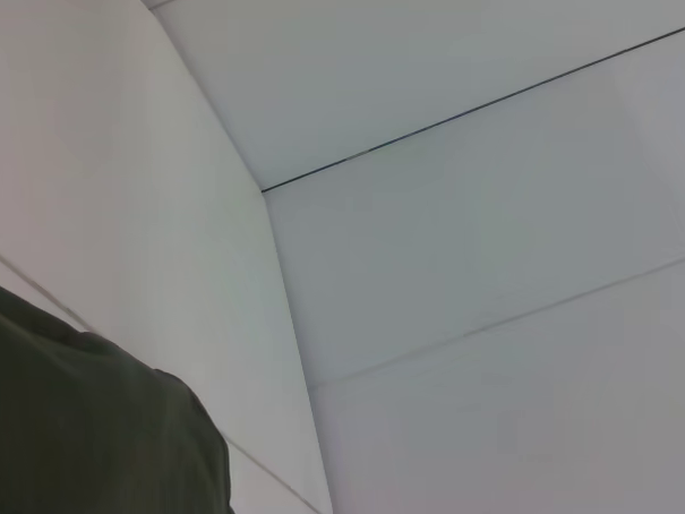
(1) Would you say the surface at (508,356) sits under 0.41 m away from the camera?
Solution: No
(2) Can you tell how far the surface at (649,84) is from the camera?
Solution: The depth is 107.6 cm.
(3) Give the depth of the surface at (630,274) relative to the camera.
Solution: It's about 94.4 cm away.
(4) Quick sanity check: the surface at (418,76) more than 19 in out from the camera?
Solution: Yes
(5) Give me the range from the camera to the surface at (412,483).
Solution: About 89.5 cm from the camera.
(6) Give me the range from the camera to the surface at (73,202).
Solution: Roughly 47.3 cm.
